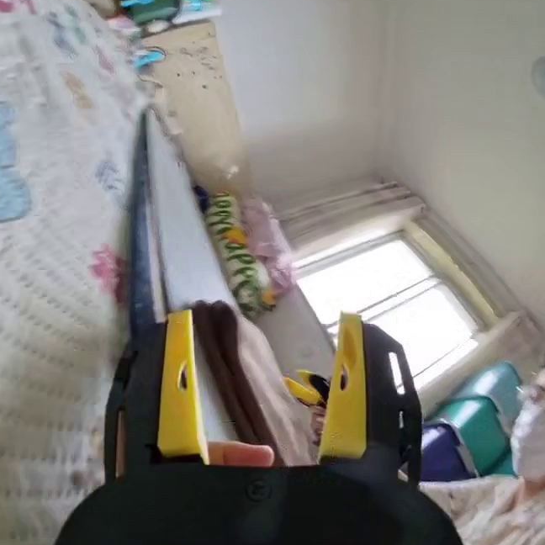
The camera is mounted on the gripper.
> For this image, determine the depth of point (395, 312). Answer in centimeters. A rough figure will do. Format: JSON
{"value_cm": 194}
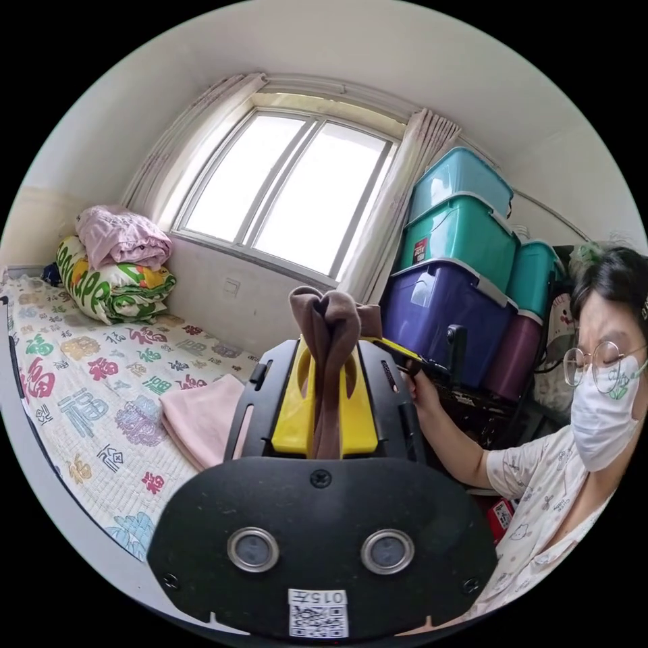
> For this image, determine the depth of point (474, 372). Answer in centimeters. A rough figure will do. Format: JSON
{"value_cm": 53}
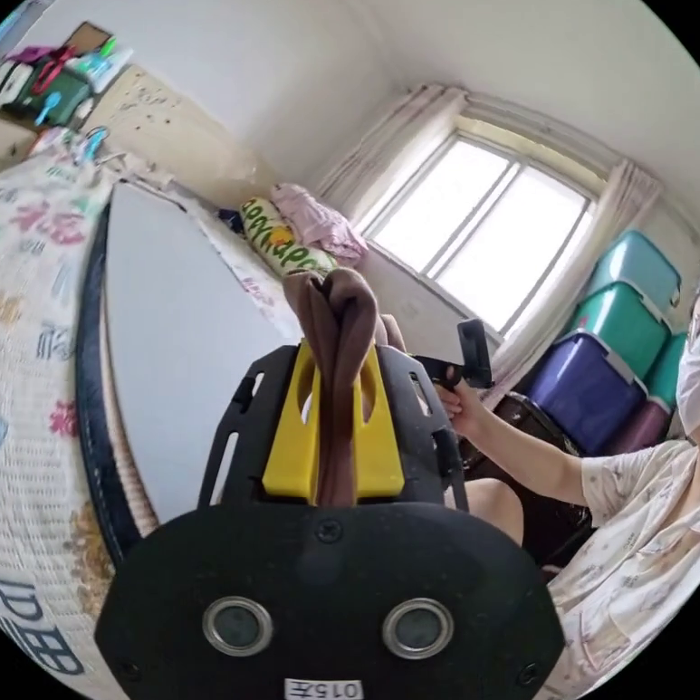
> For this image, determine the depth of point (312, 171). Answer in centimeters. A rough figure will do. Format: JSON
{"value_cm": 204}
